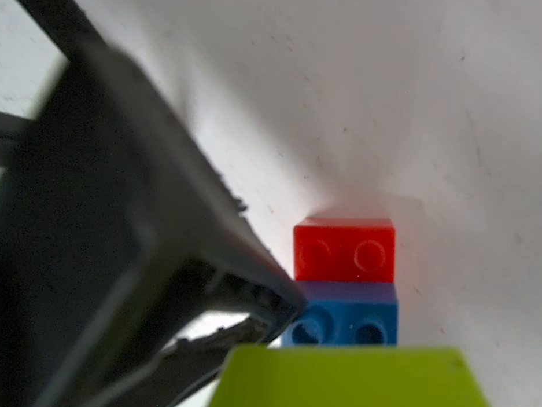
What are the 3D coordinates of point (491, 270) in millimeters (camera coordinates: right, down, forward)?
(75, 21, 121)

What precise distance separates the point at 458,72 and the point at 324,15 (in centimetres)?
4.6

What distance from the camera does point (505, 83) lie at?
0.116m

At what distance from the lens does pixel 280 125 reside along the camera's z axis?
0.135 meters

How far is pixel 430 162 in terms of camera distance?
124 millimetres

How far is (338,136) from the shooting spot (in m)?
0.130

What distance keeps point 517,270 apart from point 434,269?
28 millimetres

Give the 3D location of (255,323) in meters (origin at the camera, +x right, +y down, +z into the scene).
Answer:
(-0.003, 0.026, 0.090)

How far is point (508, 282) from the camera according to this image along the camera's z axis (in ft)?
0.394

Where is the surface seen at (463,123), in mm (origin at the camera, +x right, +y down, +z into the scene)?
(63, -24, 120)

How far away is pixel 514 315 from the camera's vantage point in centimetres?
12.0

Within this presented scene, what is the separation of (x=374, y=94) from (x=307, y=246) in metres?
0.051

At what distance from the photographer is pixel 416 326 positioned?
5.05 inches

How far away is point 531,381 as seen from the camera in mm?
120

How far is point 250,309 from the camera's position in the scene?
0.079 meters

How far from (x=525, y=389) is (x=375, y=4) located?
0.435ft
